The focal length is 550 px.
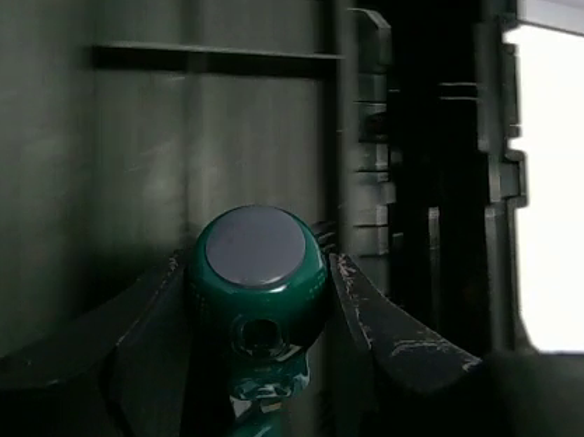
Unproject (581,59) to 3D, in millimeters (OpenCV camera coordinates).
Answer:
(241, -132, 456)

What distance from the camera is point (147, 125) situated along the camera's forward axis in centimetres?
20.3

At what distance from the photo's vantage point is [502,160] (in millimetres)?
300

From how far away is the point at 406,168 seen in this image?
13.91 inches

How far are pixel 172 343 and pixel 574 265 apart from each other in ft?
1.36

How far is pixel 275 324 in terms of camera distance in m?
0.12

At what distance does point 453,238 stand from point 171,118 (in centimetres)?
18.4

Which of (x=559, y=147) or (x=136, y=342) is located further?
(x=559, y=147)

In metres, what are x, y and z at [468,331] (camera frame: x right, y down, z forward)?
(0.097, 0.062, 0.305)

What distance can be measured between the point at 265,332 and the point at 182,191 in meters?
0.10

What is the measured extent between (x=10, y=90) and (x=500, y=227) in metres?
0.25

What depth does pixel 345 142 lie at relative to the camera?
21.0 centimetres

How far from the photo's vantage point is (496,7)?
0.30m

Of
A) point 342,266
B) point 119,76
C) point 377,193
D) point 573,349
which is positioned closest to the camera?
point 342,266

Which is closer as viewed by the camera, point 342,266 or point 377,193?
point 342,266

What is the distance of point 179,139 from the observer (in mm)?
207

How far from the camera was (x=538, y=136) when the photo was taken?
438mm

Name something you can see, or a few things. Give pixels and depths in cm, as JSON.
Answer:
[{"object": "green screwdriver", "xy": [258, 258], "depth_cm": 12.3}]
